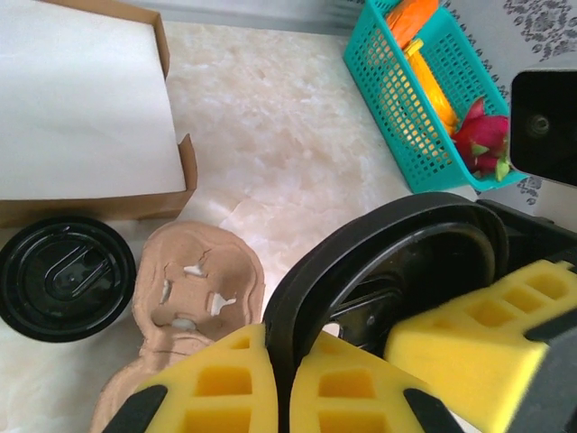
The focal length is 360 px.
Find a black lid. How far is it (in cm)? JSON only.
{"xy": [67, 268], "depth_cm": 26.3}
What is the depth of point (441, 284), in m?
0.120
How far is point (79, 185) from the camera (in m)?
0.274
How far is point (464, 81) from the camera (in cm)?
65.6
